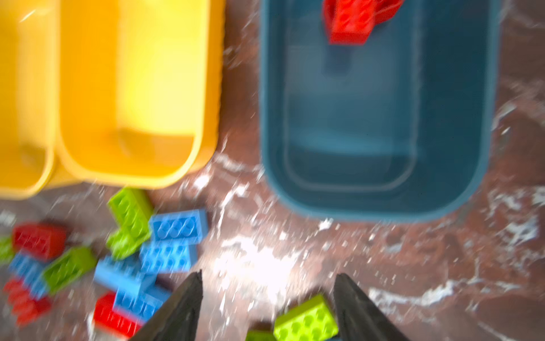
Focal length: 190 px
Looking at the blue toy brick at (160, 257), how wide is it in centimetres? 3.8
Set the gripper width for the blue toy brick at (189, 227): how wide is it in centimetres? 3.4
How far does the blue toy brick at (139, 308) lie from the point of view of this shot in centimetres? 24.4
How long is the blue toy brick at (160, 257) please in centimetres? 7.3
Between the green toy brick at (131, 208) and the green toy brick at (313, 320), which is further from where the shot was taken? green toy brick at (131, 208)
